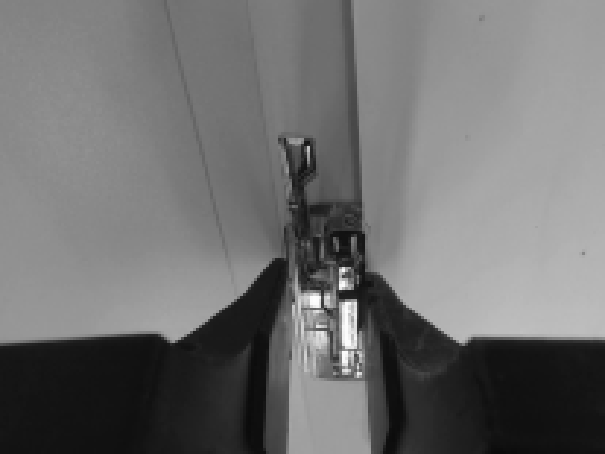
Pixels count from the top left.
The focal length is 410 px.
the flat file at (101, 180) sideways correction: left 7.3cm
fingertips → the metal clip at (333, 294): 0.9cm
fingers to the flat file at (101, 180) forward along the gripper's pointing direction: 1.2cm
